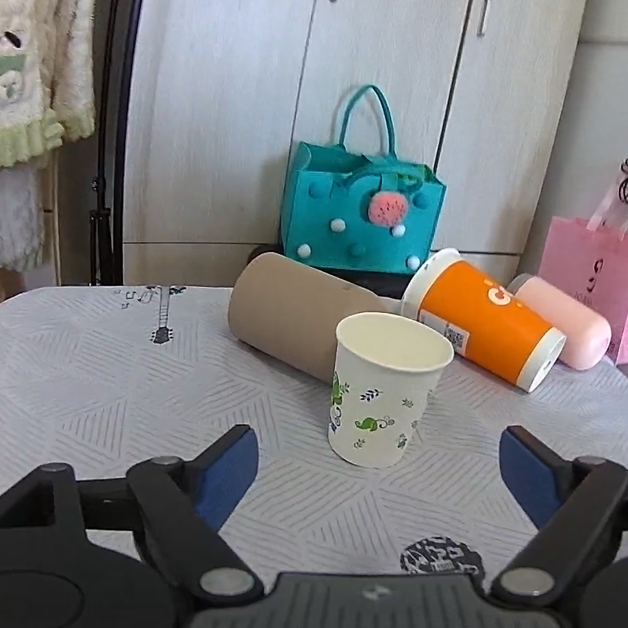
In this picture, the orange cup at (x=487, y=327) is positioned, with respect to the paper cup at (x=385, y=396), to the right.
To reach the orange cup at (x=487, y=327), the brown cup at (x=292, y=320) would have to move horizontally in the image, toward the right.
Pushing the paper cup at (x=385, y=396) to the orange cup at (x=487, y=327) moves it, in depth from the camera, farther
